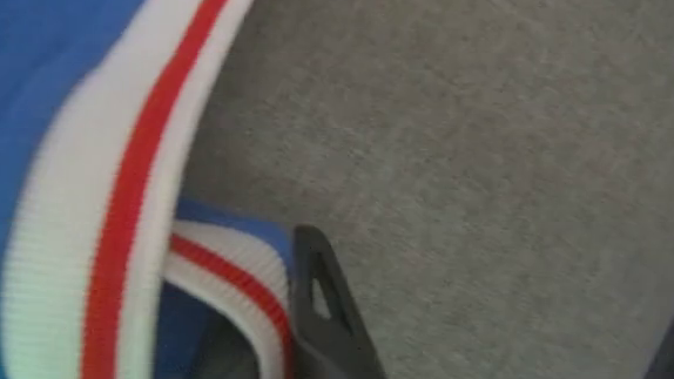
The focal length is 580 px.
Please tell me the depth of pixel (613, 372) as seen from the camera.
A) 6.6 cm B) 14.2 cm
B) 14.2 cm

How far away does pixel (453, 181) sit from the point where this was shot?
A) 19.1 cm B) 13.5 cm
B) 13.5 cm

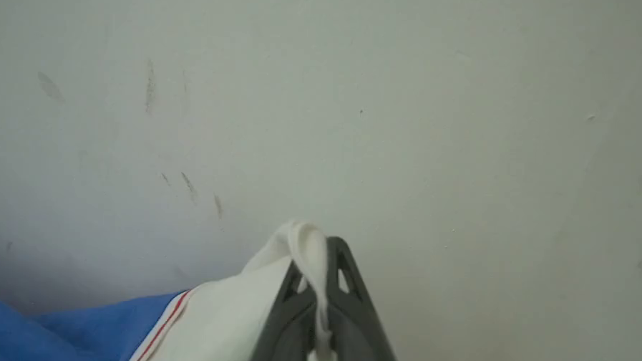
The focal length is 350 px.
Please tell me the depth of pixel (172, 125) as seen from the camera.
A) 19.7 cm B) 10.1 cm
A) 19.7 cm

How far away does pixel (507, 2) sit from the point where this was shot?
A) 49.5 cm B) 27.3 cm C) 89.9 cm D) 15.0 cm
D) 15.0 cm

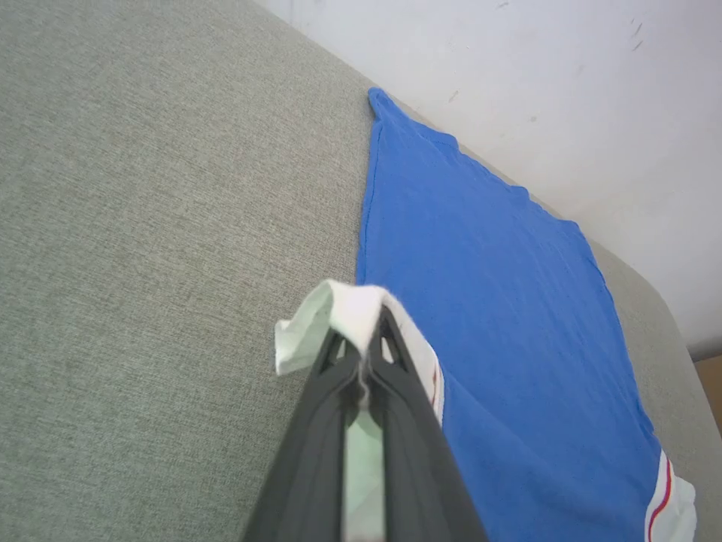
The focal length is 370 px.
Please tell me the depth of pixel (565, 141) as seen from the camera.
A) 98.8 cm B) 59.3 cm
B) 59.3 cm

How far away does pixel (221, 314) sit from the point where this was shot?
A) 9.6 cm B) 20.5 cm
B) 20.5 cm

